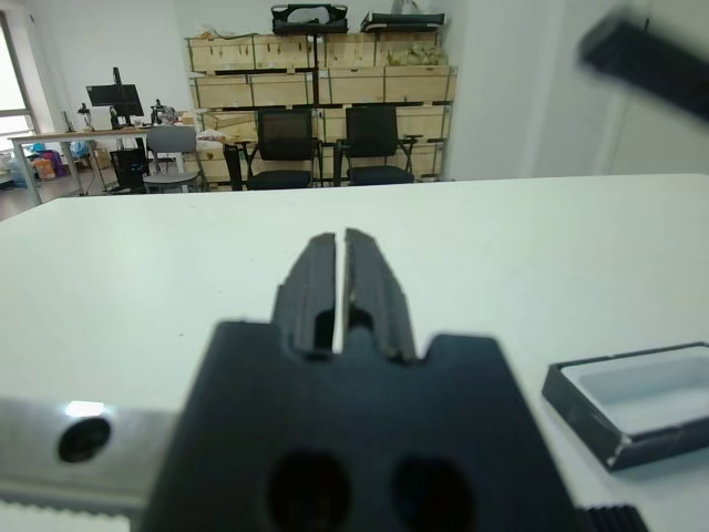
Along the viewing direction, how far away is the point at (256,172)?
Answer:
2.71 m
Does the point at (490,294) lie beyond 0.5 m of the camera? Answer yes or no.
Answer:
No
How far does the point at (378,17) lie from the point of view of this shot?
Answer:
2.53 m
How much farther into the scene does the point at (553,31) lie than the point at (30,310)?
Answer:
1.76 m
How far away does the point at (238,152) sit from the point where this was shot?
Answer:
2.55 m
